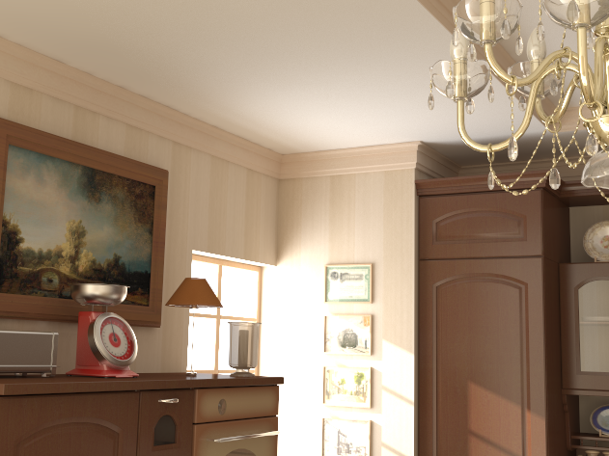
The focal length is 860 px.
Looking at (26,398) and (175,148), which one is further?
(175,148)

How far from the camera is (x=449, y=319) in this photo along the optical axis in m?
4.13

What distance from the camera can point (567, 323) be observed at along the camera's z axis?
4153 millimetres

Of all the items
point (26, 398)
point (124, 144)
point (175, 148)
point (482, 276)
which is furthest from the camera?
point (482, 276)

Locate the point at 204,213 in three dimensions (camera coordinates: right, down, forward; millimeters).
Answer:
(-473, -68, 4015)

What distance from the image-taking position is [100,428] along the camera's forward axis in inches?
104

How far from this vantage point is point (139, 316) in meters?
3.50

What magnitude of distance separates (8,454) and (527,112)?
1713mm

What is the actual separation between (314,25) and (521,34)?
0.81 meters

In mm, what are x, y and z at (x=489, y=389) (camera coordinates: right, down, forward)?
(853, 747, 3994)

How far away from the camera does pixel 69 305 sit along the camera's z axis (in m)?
3.16

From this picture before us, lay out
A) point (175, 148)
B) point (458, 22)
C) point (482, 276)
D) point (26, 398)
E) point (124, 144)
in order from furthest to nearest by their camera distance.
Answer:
point (482, 276)
point (175, 148)
point (124, 144)
point (26, 398)
point (458, 22)

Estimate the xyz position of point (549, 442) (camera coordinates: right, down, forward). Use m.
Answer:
(1.09, 0.96, 3.87)

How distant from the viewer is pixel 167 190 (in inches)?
146

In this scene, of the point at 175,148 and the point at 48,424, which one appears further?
the point at 175,148

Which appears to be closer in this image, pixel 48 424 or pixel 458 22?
pixel 458 22

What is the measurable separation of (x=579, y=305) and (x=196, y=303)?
1.92 m

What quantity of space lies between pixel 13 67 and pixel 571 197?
269 cm

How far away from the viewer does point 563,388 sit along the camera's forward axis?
4129 millimetres

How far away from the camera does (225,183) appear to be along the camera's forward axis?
4.18 meters

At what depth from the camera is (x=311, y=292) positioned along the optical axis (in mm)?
4464

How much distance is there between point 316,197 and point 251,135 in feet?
1.78

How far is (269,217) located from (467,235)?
1.05 meters
